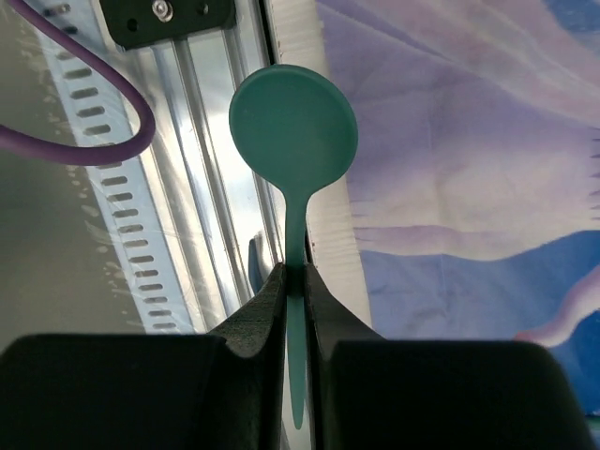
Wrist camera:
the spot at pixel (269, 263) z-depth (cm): 24.6
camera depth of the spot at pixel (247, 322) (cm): 8.5
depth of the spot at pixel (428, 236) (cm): 22.4
